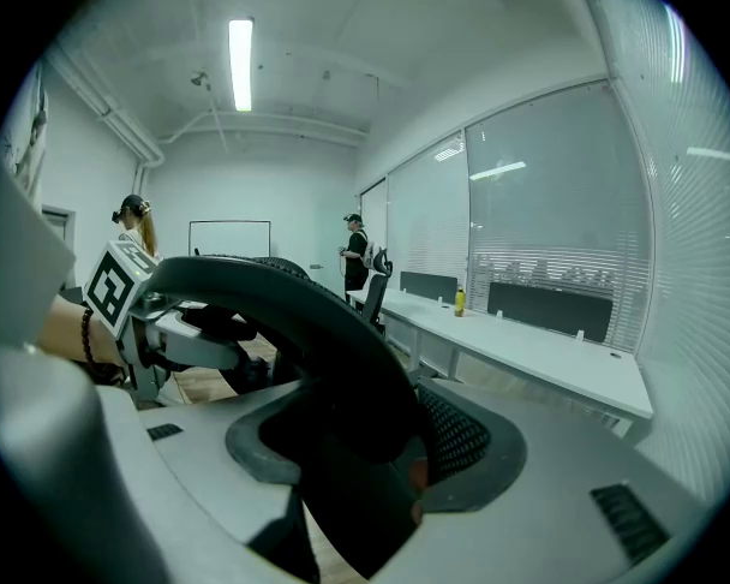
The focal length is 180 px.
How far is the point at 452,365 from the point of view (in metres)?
1.483

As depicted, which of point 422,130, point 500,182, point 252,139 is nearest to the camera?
point 500,182

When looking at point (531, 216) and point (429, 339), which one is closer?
point (531, 216)

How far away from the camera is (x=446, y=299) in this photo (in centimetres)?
157.2

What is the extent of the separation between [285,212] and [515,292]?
10.788 feet

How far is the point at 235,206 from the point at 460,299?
3.441m

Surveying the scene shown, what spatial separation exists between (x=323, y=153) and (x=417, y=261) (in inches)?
110.21

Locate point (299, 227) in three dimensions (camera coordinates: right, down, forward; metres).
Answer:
(-1.135, -1.106, 2.931)

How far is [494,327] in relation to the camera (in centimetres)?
95.5

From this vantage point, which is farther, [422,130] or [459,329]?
[422,130]

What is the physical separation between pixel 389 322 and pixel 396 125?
2807mm

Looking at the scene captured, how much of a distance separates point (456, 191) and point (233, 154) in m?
3.541

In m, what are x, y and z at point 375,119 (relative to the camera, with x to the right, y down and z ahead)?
(0.152, -2.939, 2.367)

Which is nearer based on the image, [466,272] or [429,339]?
[466,272]

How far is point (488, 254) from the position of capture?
1.198 meters

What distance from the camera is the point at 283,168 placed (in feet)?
8.717

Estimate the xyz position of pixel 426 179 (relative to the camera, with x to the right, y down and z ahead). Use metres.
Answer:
(0.648, -1.188, 1.662)

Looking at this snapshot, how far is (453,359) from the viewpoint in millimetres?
1474

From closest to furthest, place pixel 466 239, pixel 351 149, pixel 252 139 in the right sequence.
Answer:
pixel 466 239, pixel 252 139, pixel 351 149

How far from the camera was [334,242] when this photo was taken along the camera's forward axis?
3.190m

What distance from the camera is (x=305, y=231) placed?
2.976 meters

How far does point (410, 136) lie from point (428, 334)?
90.56 inches

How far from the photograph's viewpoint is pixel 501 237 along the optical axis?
42.82 inches
